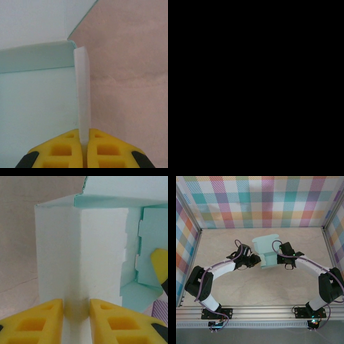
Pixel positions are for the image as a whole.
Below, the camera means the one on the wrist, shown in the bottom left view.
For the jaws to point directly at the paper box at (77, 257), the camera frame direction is up.
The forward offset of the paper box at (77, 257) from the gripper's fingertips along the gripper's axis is 0.3 inches.
